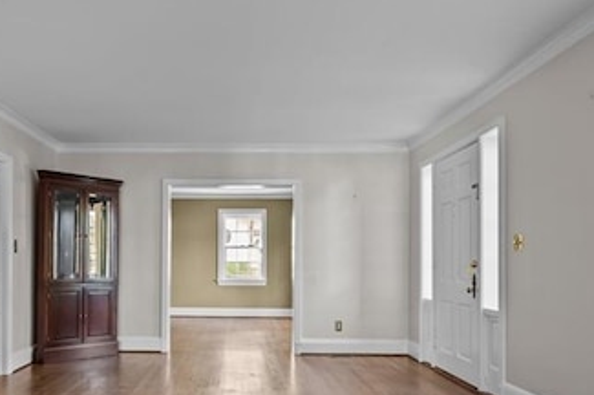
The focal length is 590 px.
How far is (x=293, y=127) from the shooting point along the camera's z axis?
6256 millimetres

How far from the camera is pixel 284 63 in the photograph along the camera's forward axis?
434cm

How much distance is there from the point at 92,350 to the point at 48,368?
28.3 inches

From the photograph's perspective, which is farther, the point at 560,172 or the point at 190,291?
the point at 190,291

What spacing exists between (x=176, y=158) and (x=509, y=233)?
13.1 feet

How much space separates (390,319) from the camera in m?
7.15

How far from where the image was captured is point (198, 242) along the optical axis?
11.8 meters

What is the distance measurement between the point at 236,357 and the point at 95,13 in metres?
4.43

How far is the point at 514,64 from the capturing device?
456cm

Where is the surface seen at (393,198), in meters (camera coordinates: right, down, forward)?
(1.12, 0.04, 7.27)

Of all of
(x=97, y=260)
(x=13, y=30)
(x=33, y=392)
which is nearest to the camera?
(x=13, y=30)

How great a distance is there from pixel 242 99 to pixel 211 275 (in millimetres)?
7022

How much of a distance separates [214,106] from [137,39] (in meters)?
1.70

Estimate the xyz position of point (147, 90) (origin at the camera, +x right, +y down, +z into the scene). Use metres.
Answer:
(-1.26, -0.88, 4.88)

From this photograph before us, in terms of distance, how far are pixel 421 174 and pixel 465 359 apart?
7.18 ft

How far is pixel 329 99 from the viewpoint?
531 centimetres

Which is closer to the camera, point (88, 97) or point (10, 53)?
point (10, 53)

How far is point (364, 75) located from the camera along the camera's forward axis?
4.70m

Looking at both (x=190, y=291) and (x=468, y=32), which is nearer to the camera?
(x=468, y=32)

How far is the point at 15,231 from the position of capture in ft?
18.3

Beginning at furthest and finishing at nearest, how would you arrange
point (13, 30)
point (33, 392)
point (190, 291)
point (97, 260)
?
point (190, 291)
point (97, 260)
point (33, 392)
point (13, 30)

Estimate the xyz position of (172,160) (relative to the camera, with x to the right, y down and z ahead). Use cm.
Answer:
(-153, -45, 712)

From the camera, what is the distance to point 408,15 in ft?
11.9
